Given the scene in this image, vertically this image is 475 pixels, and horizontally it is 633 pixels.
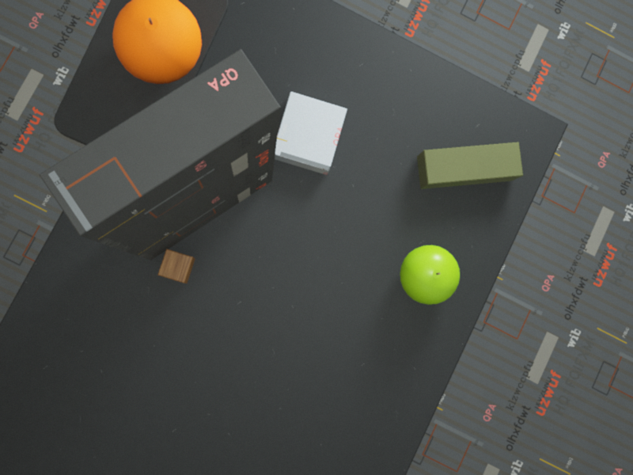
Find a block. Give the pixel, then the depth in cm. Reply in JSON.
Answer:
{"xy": [469, 165], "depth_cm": 82.5}

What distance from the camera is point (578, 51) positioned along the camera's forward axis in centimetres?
154.1

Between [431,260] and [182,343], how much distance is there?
1.039 ft

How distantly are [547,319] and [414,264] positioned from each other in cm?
80.7

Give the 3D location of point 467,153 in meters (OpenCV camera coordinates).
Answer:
(0.186, -0.103, 0.826)

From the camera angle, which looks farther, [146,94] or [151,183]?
[146,94]

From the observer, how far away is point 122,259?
816 millimetres

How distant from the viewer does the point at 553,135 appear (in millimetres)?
879

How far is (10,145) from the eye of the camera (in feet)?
4.63

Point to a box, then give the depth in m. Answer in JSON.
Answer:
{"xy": [309, 133], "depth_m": 0.821}

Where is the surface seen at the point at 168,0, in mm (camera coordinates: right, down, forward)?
(-137, -219, 619)

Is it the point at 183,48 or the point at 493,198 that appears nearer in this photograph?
the point at 183,48

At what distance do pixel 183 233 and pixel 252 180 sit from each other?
0.11 meters

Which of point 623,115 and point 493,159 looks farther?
point 623,115

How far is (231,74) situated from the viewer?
1.681 feet

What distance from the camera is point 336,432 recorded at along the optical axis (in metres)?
0.82

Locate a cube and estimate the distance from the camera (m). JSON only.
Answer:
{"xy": [176, 266], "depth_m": 0.789}

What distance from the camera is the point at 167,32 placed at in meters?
0.61

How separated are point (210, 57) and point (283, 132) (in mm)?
141

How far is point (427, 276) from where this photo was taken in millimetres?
781
